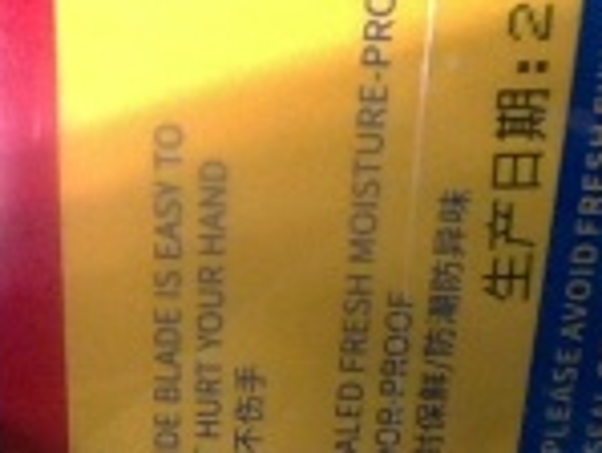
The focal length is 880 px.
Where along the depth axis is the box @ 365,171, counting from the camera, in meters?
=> 0.065 meters
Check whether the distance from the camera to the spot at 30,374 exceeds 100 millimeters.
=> nope
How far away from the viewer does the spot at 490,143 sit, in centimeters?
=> 6.5 centimeters
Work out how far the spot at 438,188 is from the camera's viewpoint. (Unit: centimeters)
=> 6.6 centimeters
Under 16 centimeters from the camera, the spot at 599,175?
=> yep
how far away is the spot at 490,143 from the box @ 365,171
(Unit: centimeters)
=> 0.9 centimeters
